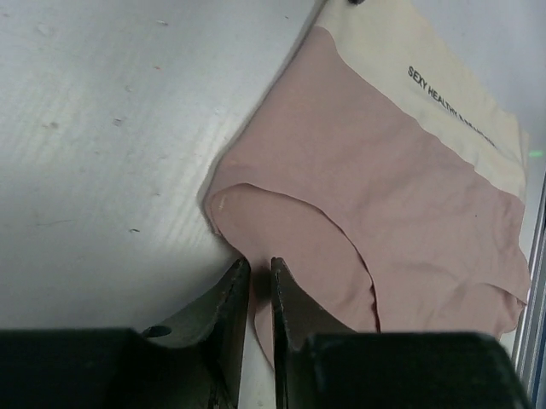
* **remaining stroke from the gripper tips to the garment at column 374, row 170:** 70 millimetres
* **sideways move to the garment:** right by 67 millimetres
